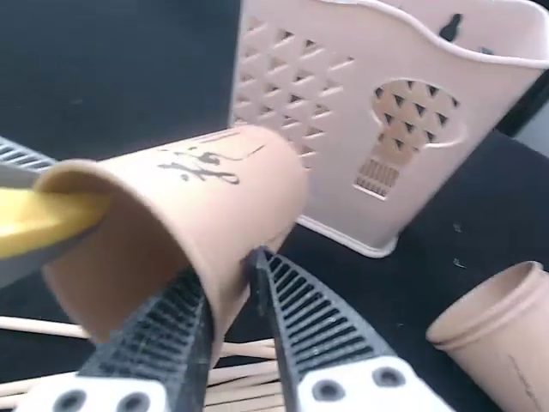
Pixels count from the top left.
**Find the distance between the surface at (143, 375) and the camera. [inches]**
3 inches

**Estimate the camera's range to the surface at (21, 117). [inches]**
11 inches

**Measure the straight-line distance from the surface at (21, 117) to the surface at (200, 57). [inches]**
6 inches

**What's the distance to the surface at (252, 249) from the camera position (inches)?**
5 inches

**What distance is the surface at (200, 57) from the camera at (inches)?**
15 inches

